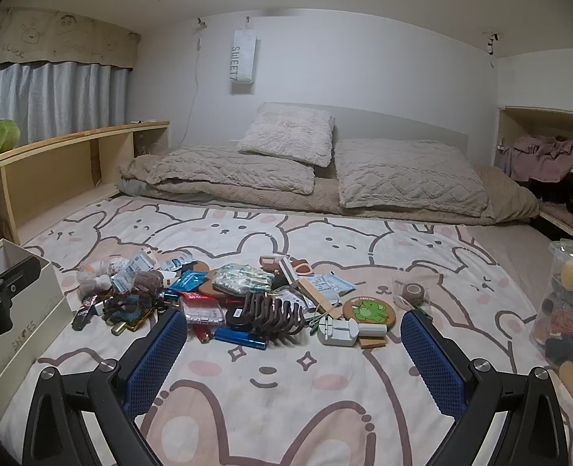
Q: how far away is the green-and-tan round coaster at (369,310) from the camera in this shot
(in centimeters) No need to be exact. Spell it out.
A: forty-one centimetres
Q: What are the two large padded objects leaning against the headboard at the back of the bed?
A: Pillows
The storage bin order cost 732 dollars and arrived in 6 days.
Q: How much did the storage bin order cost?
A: 732 dollars
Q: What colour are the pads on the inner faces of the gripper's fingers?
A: Dark blue
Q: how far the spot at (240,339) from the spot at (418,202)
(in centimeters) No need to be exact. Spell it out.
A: eighty centimetres
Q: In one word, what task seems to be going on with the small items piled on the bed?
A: Sorting
